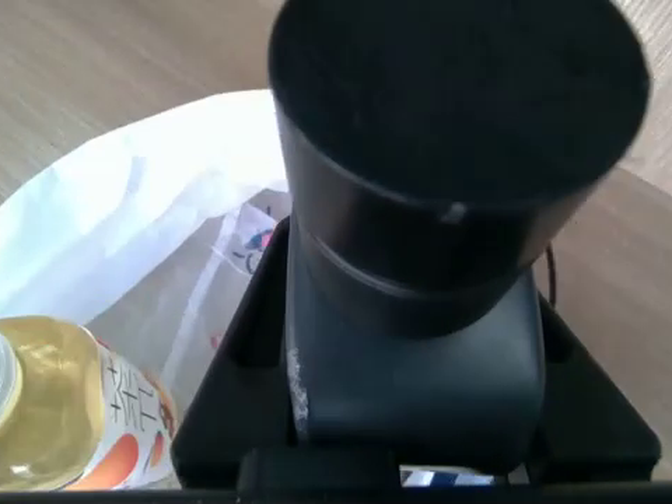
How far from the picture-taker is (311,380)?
0.224 feet

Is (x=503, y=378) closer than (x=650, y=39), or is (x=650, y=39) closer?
(x=503, y=378)

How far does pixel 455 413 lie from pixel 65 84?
461 millimetres

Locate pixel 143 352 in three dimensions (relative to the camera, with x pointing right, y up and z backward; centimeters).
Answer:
(-12.5, -6.5, -29.5)

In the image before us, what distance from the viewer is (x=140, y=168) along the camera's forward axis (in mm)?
279

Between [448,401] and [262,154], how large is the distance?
0.273 m

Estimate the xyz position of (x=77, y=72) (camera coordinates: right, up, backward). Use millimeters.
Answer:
(-237, 166, -414)

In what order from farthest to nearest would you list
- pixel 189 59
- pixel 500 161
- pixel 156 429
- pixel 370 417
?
pixel 189 59
pixel 156 429
pixel 370 417
pixel 500 161

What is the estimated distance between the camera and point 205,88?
415 mm

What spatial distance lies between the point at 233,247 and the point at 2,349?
8.39 inches

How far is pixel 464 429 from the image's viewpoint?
0.069m

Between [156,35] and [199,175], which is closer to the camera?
[199,175]

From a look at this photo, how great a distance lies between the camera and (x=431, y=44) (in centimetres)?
4.7

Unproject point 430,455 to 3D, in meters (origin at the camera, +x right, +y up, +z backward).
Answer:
(0.015, -0.032, -0.070)

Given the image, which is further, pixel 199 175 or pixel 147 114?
pixel 147 114

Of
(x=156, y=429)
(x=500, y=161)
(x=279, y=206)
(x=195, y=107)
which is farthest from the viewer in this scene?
(x=279, y=206)

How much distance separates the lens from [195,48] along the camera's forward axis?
1.447ft

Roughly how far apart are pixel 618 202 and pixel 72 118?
18.66 inches

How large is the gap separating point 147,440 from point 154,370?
0.089 m

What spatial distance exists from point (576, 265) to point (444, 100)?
13.91 inches

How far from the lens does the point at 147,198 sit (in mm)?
290

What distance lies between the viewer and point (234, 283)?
1.051ft

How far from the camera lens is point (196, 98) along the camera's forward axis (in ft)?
1.339
